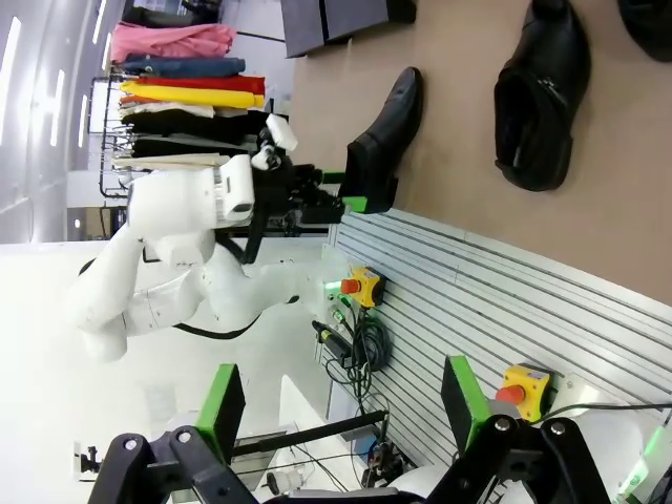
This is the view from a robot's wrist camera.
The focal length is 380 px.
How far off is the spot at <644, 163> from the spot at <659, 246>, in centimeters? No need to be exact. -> 9 cm
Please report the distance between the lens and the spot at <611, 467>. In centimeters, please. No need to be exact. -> 37 cm
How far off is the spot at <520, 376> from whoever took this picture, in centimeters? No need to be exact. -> 55 cm
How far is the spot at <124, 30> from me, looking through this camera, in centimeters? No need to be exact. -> 159 cm
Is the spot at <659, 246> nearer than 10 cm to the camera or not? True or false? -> False
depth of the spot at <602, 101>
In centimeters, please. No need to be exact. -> 34 cm
